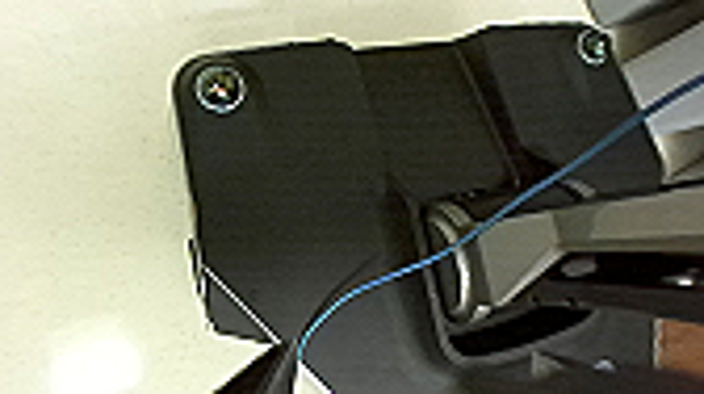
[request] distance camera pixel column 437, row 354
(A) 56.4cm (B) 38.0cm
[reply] (B)
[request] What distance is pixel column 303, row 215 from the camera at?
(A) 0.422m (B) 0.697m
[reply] (A)
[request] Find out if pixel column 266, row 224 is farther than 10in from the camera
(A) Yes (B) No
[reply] (A)
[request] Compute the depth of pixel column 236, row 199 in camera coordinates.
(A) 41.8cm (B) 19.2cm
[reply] (A)
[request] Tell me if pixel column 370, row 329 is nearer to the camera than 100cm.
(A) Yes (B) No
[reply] (A)
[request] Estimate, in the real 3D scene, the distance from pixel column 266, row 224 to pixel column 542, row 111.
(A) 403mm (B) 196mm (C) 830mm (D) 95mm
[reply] (A)
